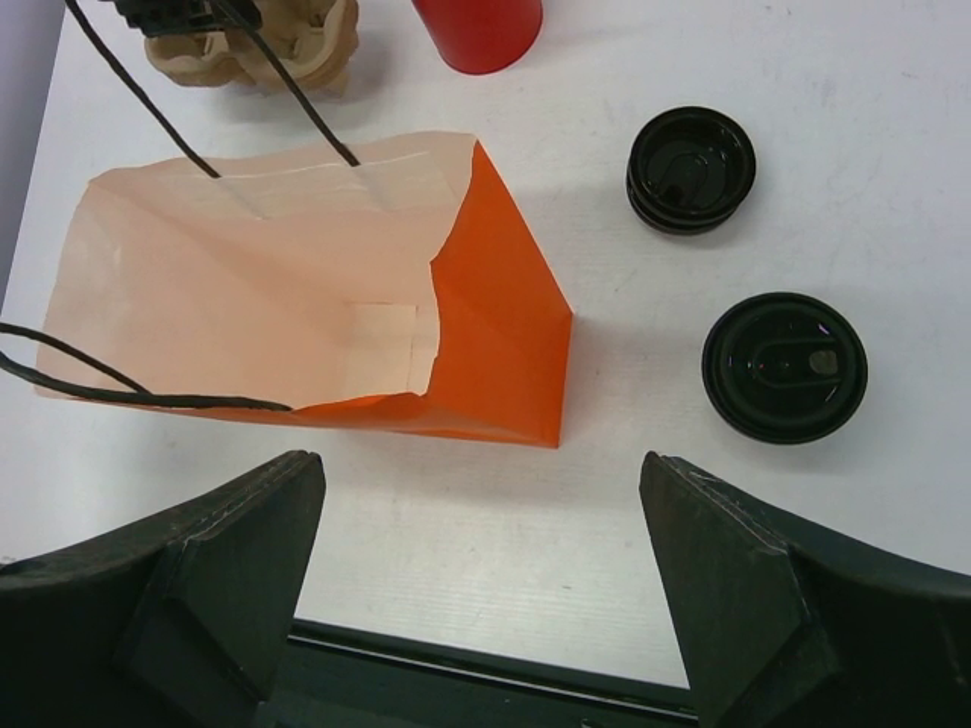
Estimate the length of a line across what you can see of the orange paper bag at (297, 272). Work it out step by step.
True size ≈ 28.9 cm
Edge pixels: (63, 254), (562, 294)
Size in the image = √((562 − 63)² + (294 − 254)²) = 501 px
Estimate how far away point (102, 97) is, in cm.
71.0
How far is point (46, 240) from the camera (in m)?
0.694
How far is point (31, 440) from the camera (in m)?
0.643
